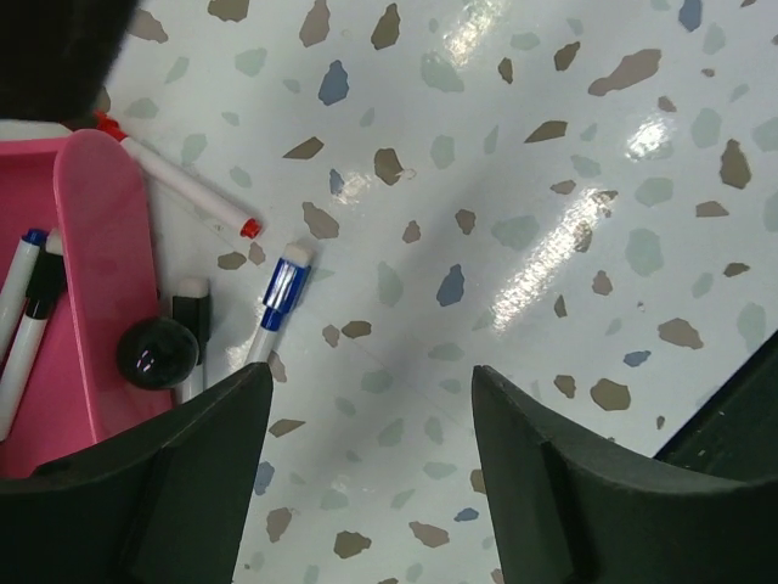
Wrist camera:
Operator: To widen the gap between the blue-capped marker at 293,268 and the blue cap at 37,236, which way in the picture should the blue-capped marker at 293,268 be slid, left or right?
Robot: right
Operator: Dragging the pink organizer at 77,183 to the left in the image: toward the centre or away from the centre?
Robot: away from the centre
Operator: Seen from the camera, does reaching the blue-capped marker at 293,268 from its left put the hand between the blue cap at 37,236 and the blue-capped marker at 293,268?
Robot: yes
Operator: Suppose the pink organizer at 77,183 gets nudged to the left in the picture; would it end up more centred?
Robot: no
